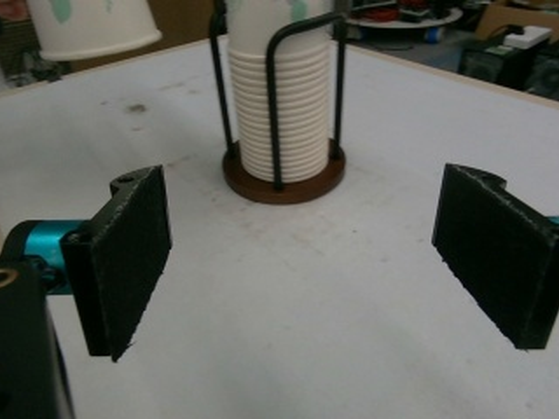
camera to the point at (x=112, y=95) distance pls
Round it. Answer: 0.48 m.
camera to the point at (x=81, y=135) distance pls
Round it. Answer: 0.40 m.
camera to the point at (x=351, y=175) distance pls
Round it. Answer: 0.32 m.
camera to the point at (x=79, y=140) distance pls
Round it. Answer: 0.39 m.
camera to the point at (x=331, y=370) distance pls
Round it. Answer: 0.19 m.
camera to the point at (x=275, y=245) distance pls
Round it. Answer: 0.26 m.
